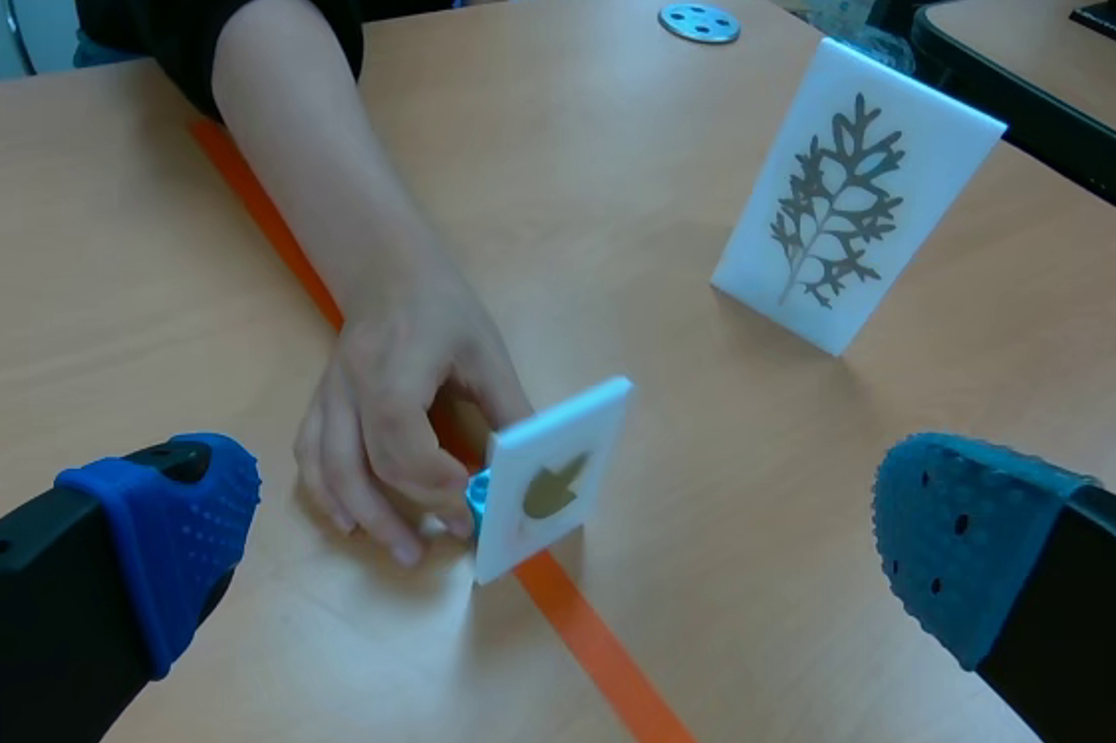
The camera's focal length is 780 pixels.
The real width of the card seen at column 876, row 149 is roughly 9.1 cm.
End to end, the card seen at column 876, row 149 spans about 14.9 cm.
The card seen at column 876, row 149 is at a depth of 38.5 cm.
